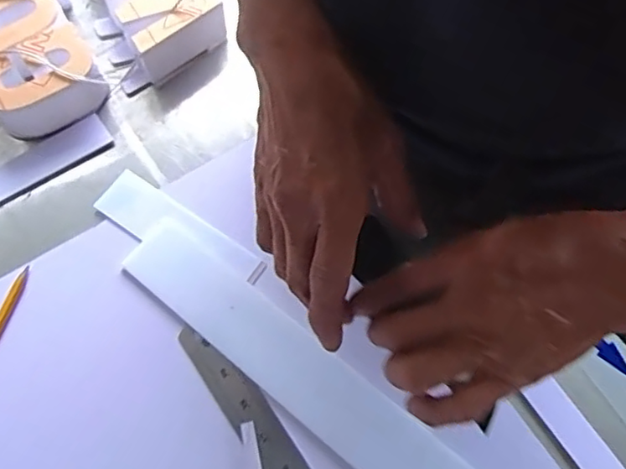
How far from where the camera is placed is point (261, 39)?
0.313m

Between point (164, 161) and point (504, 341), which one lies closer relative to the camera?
point (504, 341)

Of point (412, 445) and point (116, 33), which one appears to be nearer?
point (412, 445)

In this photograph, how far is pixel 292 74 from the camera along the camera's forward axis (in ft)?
0.987

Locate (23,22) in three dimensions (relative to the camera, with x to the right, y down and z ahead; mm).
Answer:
(-232, -170, 481)

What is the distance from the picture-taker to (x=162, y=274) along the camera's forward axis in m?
0.452

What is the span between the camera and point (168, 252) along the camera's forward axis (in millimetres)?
457

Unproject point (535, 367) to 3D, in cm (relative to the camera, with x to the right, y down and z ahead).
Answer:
(10.9, 6.5, 29.6)

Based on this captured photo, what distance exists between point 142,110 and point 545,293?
1.196ft

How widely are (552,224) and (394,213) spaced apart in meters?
0.085

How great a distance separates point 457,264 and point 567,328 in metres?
0.060

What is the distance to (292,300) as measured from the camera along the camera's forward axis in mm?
464

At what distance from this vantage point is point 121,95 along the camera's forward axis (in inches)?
20.15

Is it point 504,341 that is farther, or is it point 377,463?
point 377,463

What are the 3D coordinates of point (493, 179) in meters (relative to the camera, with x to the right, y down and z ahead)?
(0.117, -0.036, 0.388)

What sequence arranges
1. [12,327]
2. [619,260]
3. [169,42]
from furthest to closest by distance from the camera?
[169,42] > [12,327] > [619,260]

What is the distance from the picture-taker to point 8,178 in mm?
477

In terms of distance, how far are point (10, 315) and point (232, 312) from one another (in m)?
0.156

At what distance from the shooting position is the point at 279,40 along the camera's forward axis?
1.005 feet

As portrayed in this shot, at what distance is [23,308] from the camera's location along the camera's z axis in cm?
44.1

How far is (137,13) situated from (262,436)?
342 millimetres

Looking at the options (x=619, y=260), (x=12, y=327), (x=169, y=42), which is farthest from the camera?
(x=169, y=42)

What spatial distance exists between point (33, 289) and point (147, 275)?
0.081 meters
